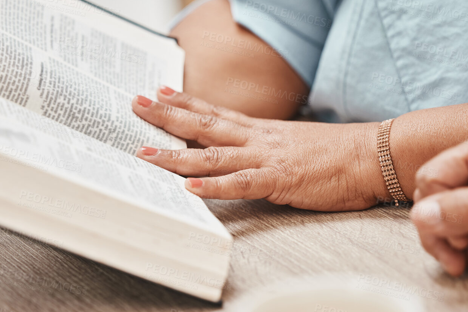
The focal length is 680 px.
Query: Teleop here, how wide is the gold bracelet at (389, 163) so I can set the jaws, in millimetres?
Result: 9 mm
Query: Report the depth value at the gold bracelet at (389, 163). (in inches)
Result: 18.5 in
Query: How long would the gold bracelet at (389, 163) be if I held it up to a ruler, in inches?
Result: 2.3 in
